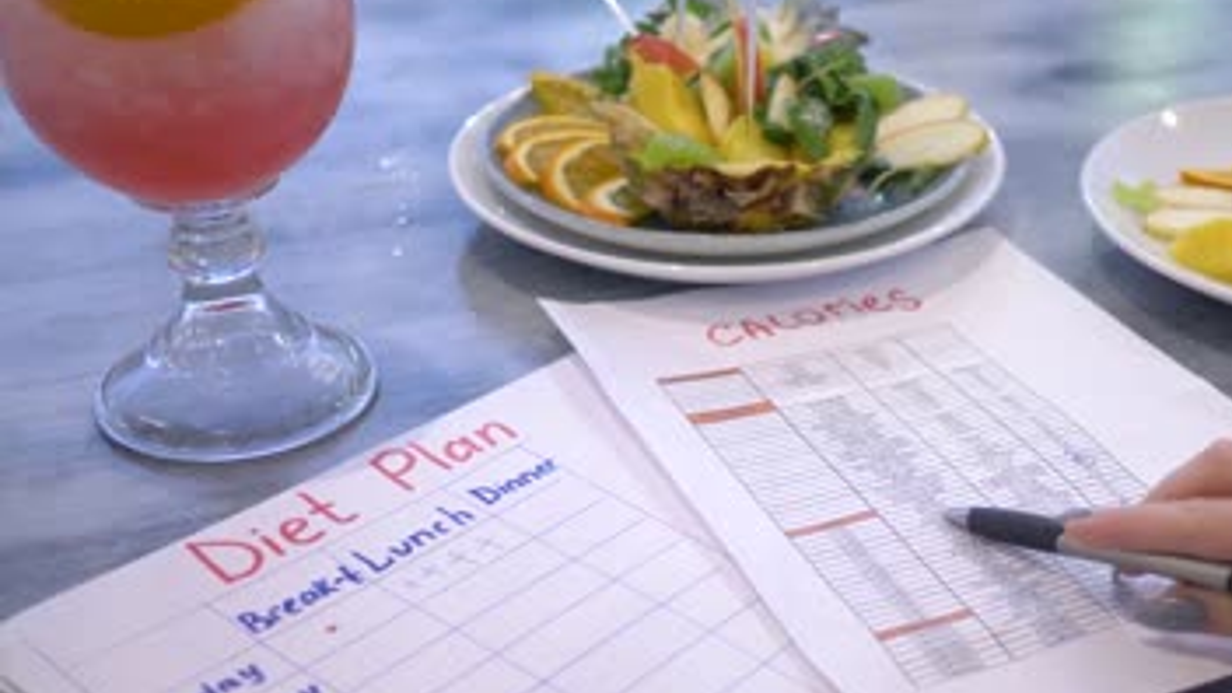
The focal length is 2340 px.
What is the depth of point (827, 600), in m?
0.890
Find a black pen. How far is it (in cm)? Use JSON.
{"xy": [1139, 561], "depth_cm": 87.5}
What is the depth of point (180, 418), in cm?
98.4
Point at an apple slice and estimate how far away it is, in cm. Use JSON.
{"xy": [932, 145], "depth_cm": 114.5}
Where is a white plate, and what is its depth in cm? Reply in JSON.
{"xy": [722, 264], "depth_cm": 107.8}
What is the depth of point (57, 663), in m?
0.859
